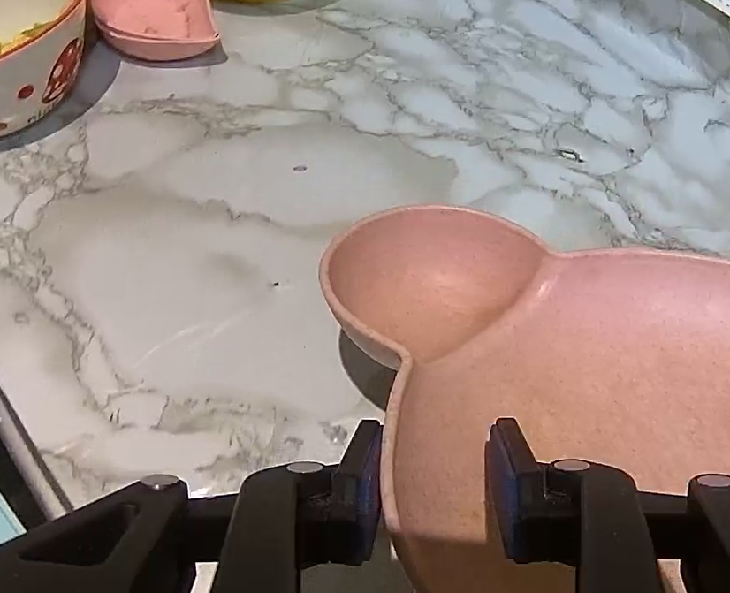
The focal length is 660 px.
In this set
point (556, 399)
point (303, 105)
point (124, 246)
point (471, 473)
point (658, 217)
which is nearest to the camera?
point (471, 473)

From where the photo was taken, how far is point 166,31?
1.144 feet

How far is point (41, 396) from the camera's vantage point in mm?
235

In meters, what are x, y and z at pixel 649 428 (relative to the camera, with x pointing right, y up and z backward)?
(0.080, -0.038, -0.174)

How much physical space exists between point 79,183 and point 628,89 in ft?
1.029

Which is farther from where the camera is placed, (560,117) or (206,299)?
(560,117)

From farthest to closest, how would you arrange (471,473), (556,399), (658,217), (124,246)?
(658,217) → (124,246) → (556,399) → (471,473)

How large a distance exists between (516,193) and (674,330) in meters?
0.134

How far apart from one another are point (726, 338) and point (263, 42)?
0.969ft

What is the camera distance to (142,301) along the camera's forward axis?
0.857 ft

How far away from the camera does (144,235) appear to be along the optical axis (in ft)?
0.919

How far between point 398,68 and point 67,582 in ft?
1.102

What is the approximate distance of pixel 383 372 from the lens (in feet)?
0.814

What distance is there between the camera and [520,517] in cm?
9.7

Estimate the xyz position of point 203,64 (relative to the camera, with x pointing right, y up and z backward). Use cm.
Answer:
(-9.3, 12.8, -34.9)

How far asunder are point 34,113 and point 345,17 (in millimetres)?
195

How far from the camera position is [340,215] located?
292 mm

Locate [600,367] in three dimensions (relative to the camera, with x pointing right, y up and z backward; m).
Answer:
(0.067, -0.021, -0.181)

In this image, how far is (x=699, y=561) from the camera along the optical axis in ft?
0.261

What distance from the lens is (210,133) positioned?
318mm

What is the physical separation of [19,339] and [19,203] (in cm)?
7.7

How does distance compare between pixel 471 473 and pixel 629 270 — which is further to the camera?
pixel 629 270

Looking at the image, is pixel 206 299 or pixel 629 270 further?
pixel 206 299
